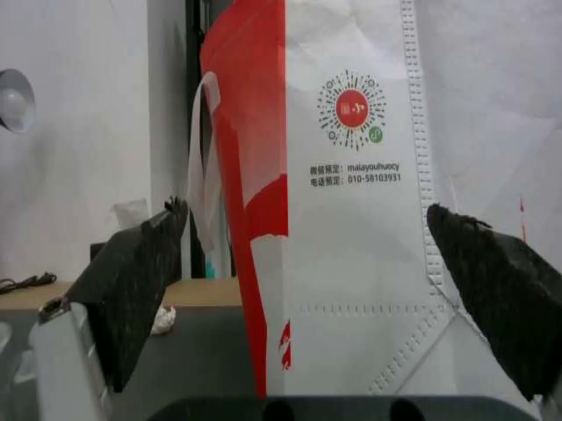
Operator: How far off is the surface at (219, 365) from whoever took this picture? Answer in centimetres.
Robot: Approximately 36.1 centimetres.
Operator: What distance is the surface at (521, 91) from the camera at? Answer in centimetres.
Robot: Approximately 18.5 centimetres.
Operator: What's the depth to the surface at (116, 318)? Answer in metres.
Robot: Close to 0.076 metres.
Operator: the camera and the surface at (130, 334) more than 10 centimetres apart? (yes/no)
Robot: no
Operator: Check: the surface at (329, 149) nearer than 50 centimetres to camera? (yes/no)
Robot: yes
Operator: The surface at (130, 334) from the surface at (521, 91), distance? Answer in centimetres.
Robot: They're about 24.1 centimetres apart.
